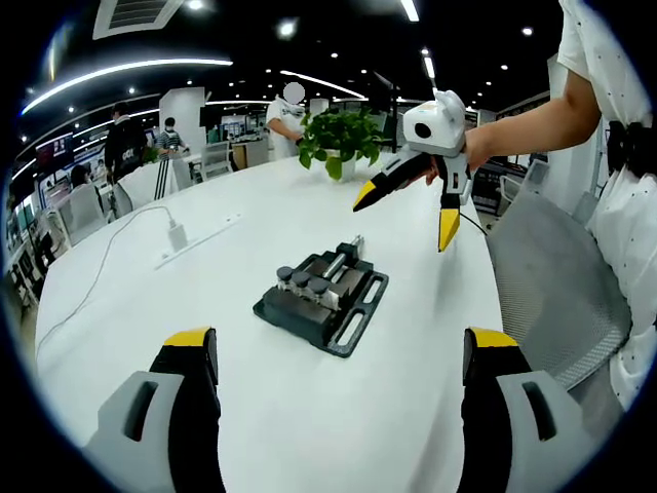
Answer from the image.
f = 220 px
From the camera, how far is the point at (x=515, y=176)?
(A) 205.2 cm
(B) 108.2 cm
(C) 57.0 cm
(A) 205.2 cm
Work out how far the vise near (x=338, y=309) is from the camera's viewpoint.
(A) 14.4 cm
(B) 60.0 cm
(C) 23.2 cm
(D) 37.3 cm
(C) 23.2 cm
how much further is the point at (x=332, y=211) than the point at (x=461, y=151) from the cam
(A) 48.0 cm
(B) 31.8 cm
(B) 31.8 cm
So how far away from us is the point at (x=307, y=149) in this picture?
(A) 74.2 cm
(B) 10.1 cm
(C) 38.2 cm
(D) 19.7 cm
(A) 74.2 cm
Is the point at (x=511, y=285) nearer than 20 cm to the camera or not?
(A) No
(B) Yes
(A) No
